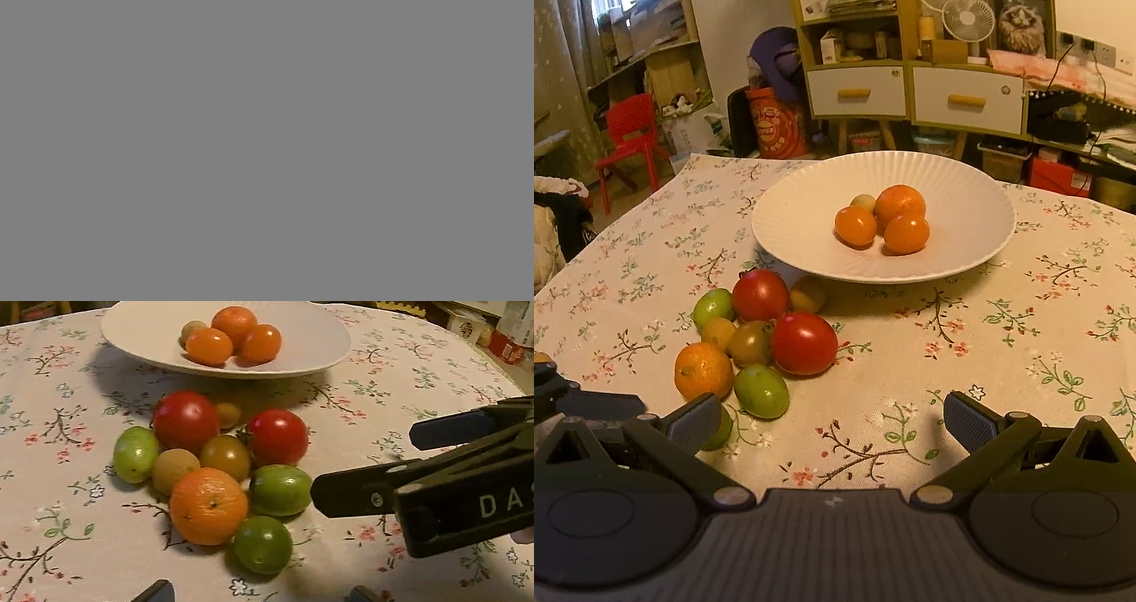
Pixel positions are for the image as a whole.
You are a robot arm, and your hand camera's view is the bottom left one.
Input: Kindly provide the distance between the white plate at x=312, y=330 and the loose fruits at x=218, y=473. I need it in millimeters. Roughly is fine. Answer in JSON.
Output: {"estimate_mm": 210}
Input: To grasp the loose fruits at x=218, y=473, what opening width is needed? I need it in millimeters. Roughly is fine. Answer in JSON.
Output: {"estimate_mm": 36}
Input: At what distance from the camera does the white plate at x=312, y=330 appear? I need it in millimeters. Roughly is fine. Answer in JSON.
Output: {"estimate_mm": 308}
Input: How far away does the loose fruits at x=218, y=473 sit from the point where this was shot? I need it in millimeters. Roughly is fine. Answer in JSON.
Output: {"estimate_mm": 172}
